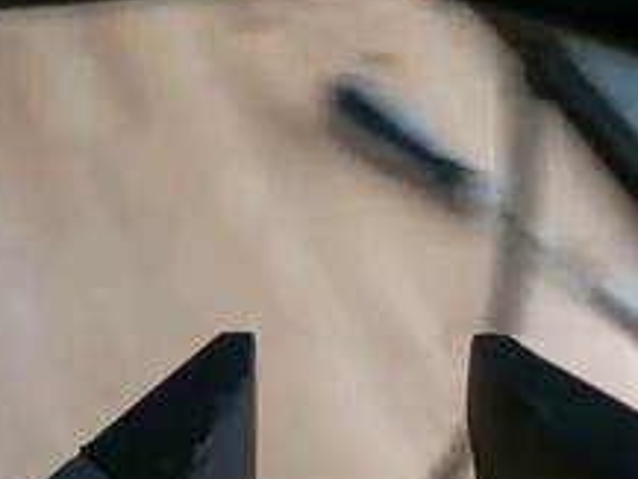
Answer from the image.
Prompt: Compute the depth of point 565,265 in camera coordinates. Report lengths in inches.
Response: around 18.3 in

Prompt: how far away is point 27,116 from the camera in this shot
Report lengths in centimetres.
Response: around 46.9 cm

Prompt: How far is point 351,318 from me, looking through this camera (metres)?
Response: around 0.421 m

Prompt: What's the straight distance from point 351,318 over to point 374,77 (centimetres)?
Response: around 17.4 cm

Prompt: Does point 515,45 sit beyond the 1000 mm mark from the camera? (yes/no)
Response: no

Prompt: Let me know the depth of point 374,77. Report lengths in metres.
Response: around 0.538 m

